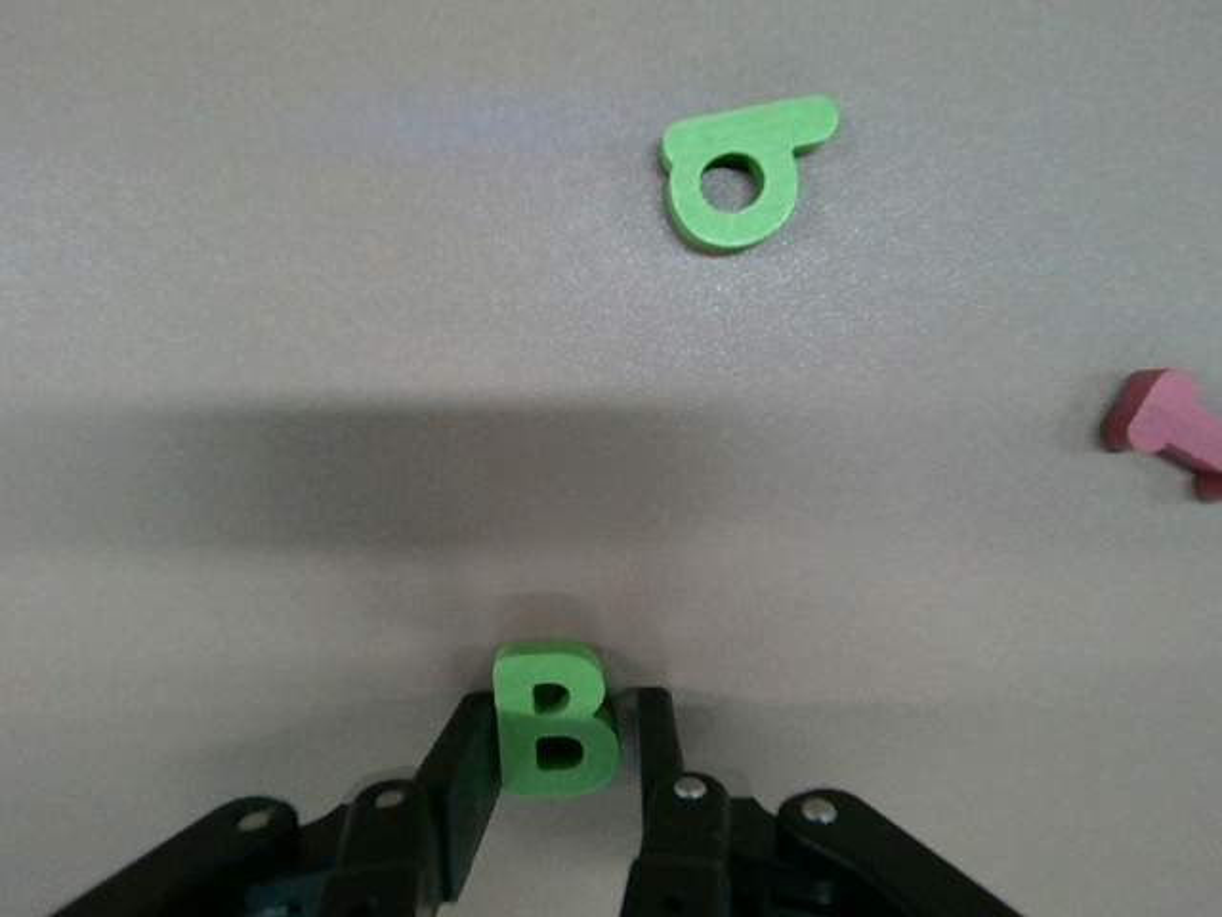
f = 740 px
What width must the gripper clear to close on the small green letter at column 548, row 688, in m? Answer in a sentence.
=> The real-world width of the small green letter at column 548, row 688 is close to 0.022 m.
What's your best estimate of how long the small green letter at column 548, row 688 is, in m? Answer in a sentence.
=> Along its longest axis, the small green letter at column 548, row 688 measures 0.031 m.
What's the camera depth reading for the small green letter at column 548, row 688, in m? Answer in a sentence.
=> The z-distance from the camera to the small green letter at column 548, row 688 is 0.149 m.
